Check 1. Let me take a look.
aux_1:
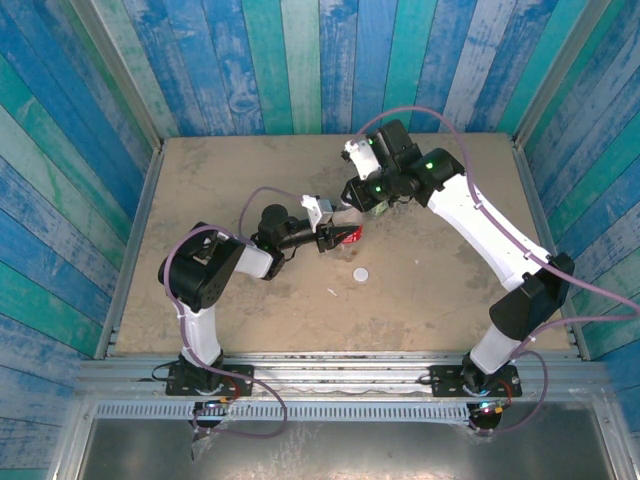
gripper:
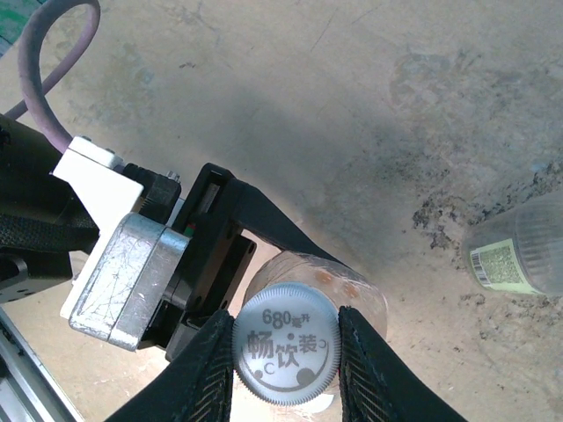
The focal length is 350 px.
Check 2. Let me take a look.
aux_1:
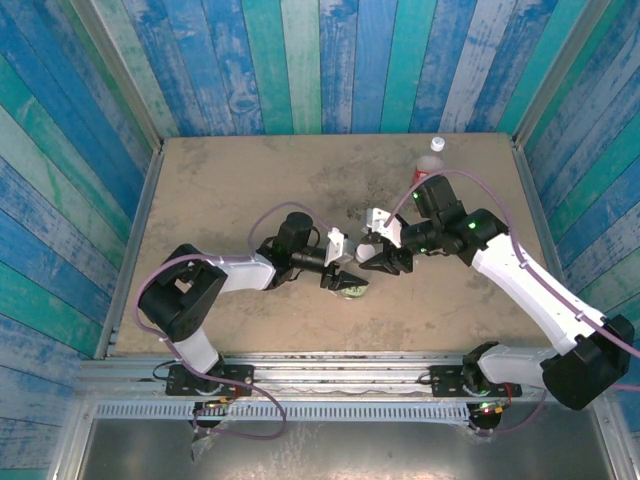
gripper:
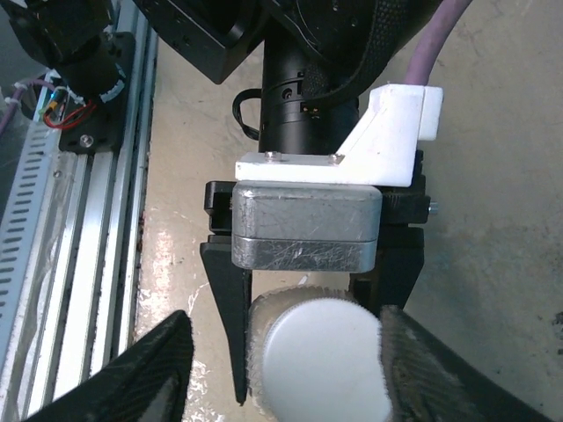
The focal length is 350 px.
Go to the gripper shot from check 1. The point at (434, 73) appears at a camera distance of 0.366 m.
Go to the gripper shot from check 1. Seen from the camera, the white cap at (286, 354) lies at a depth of 0.087 m.
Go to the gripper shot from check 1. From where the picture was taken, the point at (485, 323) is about 0.308 m away.
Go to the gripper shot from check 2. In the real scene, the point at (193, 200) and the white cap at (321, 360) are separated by 0.299 m, point to point.
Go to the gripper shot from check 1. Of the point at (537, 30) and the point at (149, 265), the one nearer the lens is the point at (149, 265).
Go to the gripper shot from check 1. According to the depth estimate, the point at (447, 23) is 0.375 m from the camera.
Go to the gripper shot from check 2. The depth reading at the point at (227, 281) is 0.152 m.
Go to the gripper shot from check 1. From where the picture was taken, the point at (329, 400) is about 0.315 m away.
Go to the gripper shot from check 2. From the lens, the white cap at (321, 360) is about 0.095 m away.
